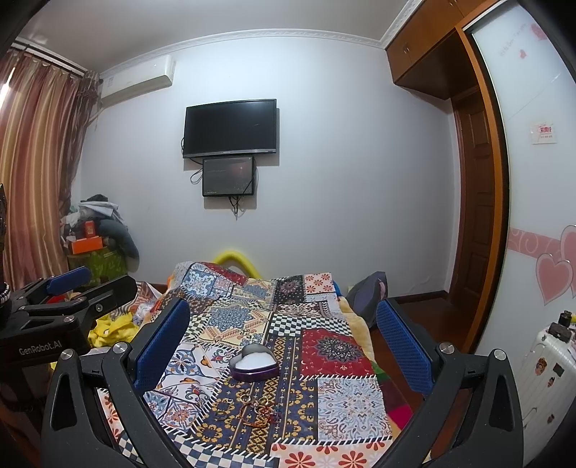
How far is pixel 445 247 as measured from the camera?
1710 millimetres

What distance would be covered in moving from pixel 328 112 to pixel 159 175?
1.46 metres

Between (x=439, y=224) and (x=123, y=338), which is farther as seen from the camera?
(x=439, y=224)

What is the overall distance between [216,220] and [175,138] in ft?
2.56

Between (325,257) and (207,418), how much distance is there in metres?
1.53

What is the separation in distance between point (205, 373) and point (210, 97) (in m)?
1.86

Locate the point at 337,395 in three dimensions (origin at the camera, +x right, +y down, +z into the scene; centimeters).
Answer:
(10.0, 27.6, 31.2)

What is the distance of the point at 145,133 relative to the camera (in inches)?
60.18

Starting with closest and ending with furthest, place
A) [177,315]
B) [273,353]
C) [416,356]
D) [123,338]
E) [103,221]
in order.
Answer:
[416,356] → [177,315] → [273,353] → [123,338] → [103,221]

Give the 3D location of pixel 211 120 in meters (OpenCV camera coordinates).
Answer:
(-0.525, -0.895, 1.457)

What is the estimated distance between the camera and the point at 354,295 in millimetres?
1602

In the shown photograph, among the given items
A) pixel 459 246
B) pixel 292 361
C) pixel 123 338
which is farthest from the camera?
pixel 459 246

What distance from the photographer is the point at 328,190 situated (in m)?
1.62

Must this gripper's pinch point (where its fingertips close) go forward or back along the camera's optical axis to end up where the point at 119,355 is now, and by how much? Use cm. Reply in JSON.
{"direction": "back", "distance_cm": 6.5}

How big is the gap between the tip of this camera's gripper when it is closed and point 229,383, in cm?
35.3

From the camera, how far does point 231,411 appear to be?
286mm

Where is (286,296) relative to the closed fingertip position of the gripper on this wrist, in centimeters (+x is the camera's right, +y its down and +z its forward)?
(2.2, 21.5, 81.3)

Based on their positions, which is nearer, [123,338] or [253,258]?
[123,338]

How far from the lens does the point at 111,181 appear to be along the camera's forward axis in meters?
1.58

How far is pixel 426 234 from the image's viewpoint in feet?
5.54

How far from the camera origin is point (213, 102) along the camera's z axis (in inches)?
59.04

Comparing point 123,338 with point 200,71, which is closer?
point 123,338

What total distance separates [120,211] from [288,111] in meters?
1.70

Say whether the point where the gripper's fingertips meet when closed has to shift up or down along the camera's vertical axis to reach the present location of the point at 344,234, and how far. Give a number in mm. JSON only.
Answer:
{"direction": "up", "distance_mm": 69}

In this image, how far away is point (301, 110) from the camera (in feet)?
4.98

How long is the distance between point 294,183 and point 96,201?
1700mm

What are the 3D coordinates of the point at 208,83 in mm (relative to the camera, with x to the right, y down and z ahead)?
(-604, -1301, 1466)
